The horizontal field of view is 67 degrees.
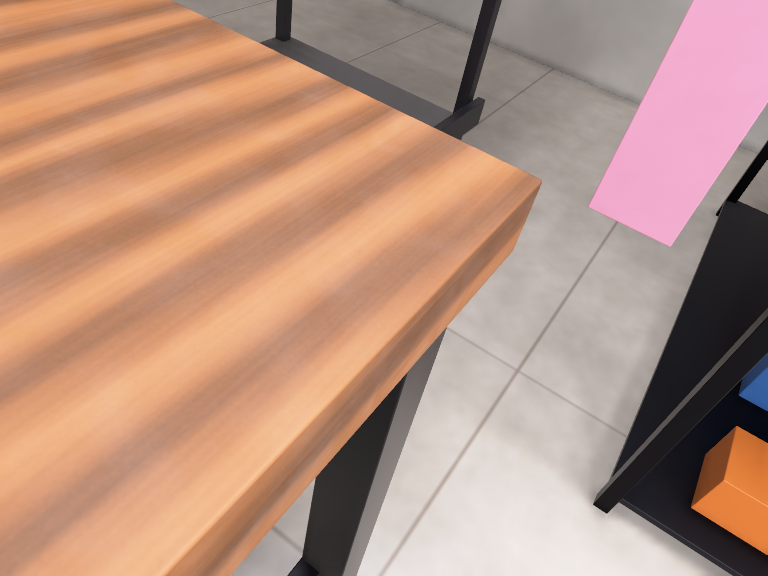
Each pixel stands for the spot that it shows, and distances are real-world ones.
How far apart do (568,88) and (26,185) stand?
2.52m

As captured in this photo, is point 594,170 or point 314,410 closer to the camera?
point 314,410

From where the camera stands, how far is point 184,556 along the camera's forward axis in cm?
17.4

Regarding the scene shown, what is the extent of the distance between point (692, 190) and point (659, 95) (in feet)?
0.41

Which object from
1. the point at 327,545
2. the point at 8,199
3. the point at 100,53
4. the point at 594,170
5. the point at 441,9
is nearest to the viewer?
the point at 8,199

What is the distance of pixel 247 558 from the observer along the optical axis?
0.93 m

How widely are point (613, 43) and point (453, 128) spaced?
5.022 feet

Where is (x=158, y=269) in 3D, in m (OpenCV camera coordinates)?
(-0.099, -0.008, 0.253)

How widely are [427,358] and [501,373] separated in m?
0.89

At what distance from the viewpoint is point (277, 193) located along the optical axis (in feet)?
1.00

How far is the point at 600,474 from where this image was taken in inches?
45.22

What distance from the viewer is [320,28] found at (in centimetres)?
248.9

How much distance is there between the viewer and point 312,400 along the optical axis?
0.22m

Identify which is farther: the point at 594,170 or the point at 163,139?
the point at 594,170

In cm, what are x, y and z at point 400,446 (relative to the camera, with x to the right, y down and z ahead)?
(1.6, 15.2, 55.4)

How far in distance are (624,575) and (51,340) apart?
107.8 centimetres

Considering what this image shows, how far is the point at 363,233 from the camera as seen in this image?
0.29 m

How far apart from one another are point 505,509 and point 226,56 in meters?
0.93

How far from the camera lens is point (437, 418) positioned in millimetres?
1179

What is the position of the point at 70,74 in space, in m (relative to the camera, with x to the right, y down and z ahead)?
(-0.193, -0.131, 0.355)

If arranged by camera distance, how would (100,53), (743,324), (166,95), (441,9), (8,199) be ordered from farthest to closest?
(441,9)
(743,324)
(100,53)
(166,95)
(8,199)

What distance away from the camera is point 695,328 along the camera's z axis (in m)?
1.41

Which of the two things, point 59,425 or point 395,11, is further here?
point 395,11
